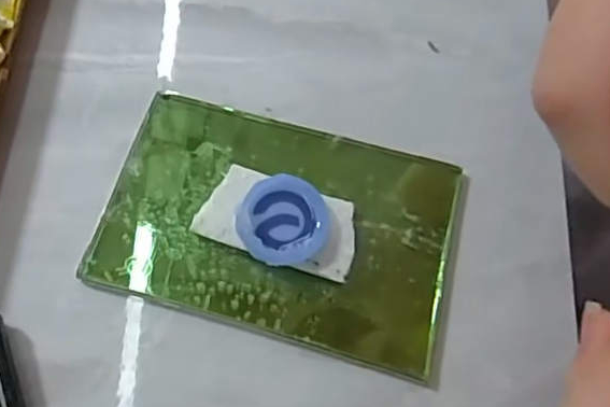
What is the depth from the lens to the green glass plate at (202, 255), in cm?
18.6
